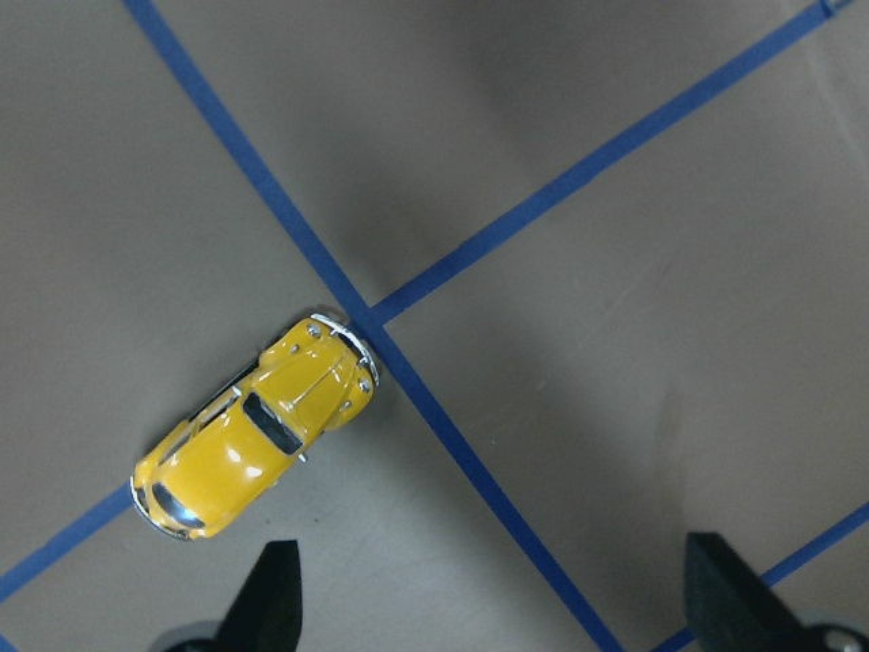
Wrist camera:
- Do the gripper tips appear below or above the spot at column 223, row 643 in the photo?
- Above
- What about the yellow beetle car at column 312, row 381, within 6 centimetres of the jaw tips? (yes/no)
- No
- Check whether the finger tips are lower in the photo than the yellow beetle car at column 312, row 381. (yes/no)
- Yes
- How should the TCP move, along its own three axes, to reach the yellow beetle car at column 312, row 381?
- Left 6.6 centimetres, then up 2.3 centimetres, then forward 11.0 centimetres
